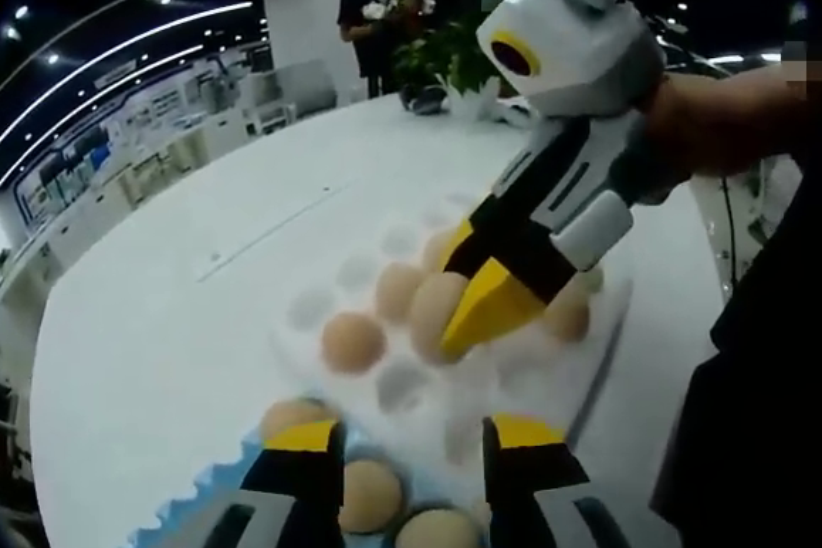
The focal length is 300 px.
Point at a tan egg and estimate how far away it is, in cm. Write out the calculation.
Position in the image: (355, 342)
Endpoints: (321, 343), (385, 343)
Span in the image = 385 - 321 = 64 px
Real span ≈ 4.1 cm
Depth = focal length * real span / span in the image = 300 * 4.1 / 64 = 19.2 cm
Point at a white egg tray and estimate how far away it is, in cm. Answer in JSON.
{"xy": [423, 411], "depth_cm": 16.1}
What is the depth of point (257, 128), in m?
2.163
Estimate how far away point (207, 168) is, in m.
0.699
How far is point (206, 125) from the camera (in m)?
1.860
